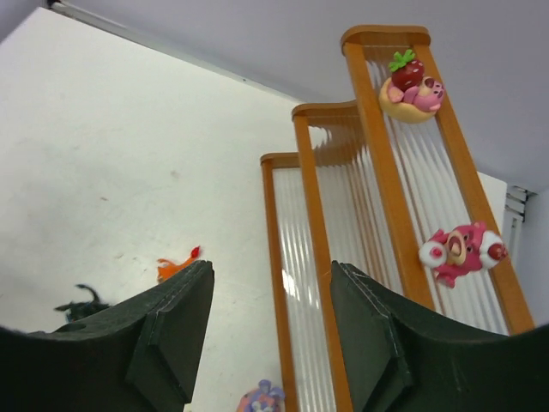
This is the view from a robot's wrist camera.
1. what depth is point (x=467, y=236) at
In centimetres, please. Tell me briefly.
The camera is separated from point (x=467, y=236) by 25.5 cm.
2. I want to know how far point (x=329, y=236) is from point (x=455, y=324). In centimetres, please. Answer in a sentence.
Measured in 3D, the distance from point (x=329, y=236) to point (x=455, y=324) is 53.0 cm.
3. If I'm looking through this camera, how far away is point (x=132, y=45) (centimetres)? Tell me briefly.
The camera sees point (x=132, y=45) at a depth of 74.9 cm.
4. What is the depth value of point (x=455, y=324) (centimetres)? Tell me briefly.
Point (x=455, y=324) appears at a camera distance of 7.3 cm.
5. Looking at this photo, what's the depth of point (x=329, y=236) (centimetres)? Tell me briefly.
The scene depth at point (x=329, y=236) is 59.8 cm.
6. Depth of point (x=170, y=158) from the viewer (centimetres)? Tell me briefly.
The photo places point (x=170, y=158) at a depth of 64.2 cm.
